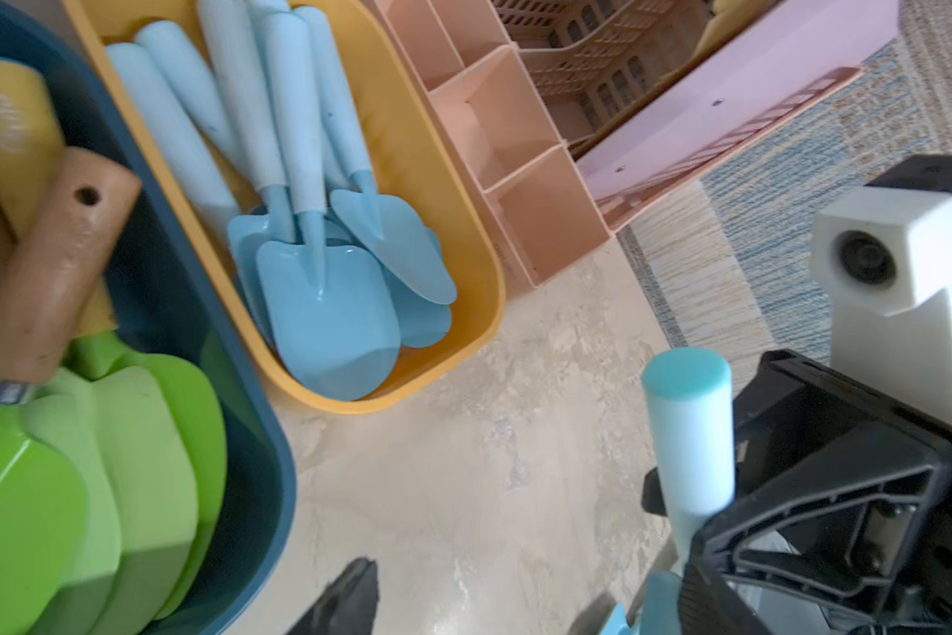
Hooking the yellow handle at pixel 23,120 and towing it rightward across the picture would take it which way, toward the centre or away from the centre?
toward the centre
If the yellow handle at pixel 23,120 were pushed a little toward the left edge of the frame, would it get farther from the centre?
yes
